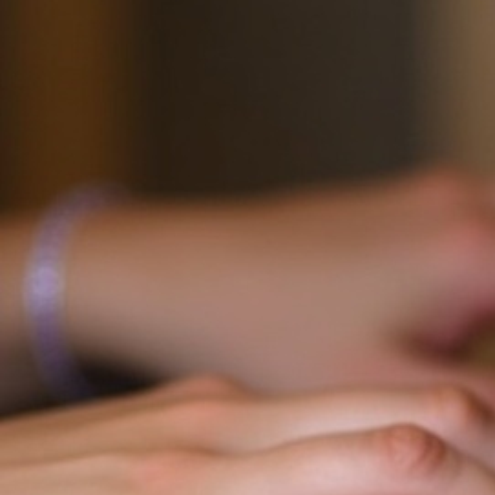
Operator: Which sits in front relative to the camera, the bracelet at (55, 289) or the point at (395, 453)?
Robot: point at (395, 453)
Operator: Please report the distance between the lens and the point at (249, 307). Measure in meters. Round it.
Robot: 0.87
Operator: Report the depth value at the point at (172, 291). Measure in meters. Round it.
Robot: 0.87
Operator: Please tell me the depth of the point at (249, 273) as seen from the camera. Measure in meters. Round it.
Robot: 0.87
